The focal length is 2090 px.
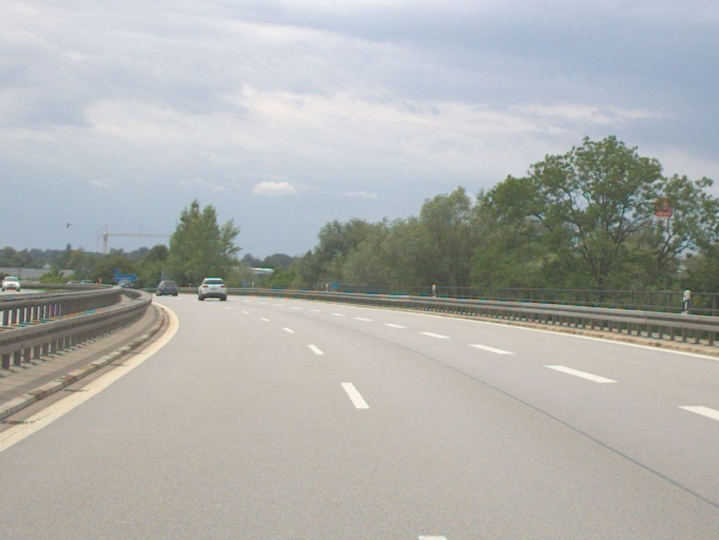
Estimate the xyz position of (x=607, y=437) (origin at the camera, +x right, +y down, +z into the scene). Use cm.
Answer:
(236, 158, 1977)

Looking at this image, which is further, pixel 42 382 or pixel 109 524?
pixel 42 382

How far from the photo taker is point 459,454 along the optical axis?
58.1ft

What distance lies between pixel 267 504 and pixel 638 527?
100 inches

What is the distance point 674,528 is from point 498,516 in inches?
50.6

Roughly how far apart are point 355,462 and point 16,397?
760 centimetres

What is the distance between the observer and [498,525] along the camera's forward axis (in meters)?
12.9

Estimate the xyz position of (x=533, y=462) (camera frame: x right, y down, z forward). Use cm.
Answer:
(144, 158, 1715)

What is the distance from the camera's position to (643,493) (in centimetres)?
1474

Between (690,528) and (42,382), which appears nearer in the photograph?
(690,528)

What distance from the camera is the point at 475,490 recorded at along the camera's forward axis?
14.9 m

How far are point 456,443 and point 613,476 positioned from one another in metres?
3.33

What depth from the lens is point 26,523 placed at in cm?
1282

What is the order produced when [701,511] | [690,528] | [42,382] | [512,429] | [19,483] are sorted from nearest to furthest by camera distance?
[690,528], [701,511], [19,483], [512,429], [42,382]

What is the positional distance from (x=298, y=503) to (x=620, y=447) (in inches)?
214

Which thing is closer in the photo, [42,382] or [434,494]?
[434,494]

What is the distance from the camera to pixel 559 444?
1901cm

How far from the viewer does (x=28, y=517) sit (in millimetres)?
13046

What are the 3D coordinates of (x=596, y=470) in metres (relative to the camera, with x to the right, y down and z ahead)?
(1.87, 1.58, 16.43)

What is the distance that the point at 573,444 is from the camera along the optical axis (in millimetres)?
18999

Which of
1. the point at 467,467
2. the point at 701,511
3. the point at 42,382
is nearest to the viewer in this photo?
the point at 701,511

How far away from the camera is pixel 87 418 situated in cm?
2232

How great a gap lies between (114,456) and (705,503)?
534cm
